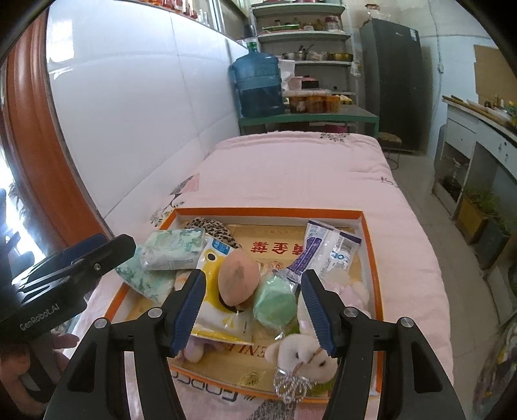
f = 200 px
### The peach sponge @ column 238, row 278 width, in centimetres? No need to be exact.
4

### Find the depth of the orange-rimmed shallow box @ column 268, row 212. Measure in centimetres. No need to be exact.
29

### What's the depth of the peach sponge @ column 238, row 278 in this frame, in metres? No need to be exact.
0.17

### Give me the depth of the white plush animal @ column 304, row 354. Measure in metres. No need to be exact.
0.11

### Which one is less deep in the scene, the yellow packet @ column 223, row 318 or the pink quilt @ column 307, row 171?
yellow packet

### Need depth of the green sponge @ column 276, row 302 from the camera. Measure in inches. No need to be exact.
7

